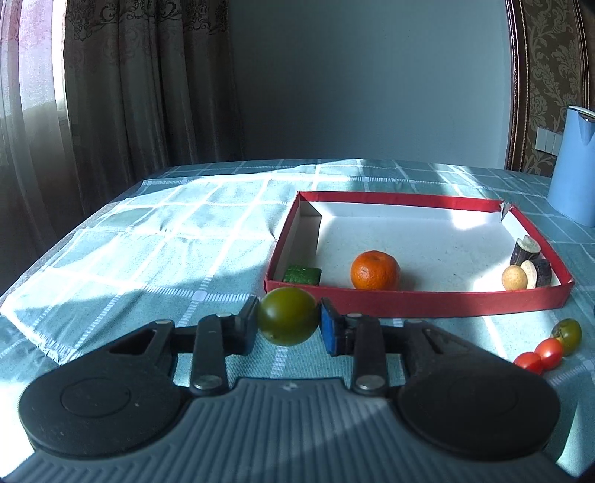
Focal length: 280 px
### Can you measure point (237, 77) to the olive-green tomato at (288, 315)?
About 133.9 cm

### Can you measure the teal tablecloth at (186, 237) to the orange mandarin at (375, 270)?
About 24.3 cm

### Can you measure point (167, 194) to point (229, 314)?
About 45.1 cm

### Can you measure point (493, 153) to point (57, 266)?
About 137.9 cm

### Can you measure point (515, 153) to point (391, 331)?
About 110.7 cm

### Where along the depth axis is point (391, 331), counting from the camera?
About 9.2 cm

